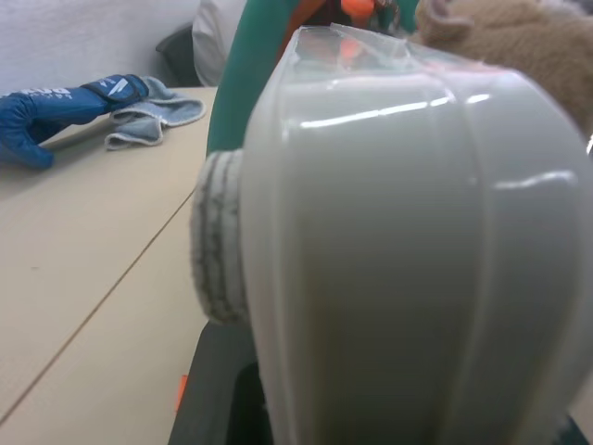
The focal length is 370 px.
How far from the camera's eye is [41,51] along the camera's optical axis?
0.624 metres

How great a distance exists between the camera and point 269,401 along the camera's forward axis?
2.30 inches

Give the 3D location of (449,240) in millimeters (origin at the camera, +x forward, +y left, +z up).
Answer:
(46, -19, -2)

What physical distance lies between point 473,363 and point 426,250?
18 mm

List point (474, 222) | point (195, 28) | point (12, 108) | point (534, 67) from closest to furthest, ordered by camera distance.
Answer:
point (474, 222)
point (534, 67)
point (12, 108)
point (195, 28)

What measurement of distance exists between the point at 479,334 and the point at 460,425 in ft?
0.053

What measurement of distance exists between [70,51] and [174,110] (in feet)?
0.833

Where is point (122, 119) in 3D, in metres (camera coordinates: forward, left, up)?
(0.604, 0.289, 0.175)

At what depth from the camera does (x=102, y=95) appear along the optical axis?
0.553 meters

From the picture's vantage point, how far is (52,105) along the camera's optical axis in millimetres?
503

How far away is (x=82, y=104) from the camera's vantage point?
533mm

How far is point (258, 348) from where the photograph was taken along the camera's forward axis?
0.179 ft

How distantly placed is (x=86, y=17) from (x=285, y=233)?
870 millimetres

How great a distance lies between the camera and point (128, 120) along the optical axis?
0.600 meters

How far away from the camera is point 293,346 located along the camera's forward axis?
0.050 m

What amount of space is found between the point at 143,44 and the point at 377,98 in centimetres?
94.0

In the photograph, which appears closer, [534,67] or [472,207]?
[472,207]

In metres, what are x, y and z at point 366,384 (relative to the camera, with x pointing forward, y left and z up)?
(0.050, -0.010, -0.022)

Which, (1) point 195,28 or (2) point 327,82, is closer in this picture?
(2) point 327,82

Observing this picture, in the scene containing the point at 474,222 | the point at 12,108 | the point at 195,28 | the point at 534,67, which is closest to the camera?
the point at 474,222

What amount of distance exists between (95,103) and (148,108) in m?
0.084

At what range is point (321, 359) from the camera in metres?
0.050

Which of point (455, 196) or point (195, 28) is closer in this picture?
point (455, 196)
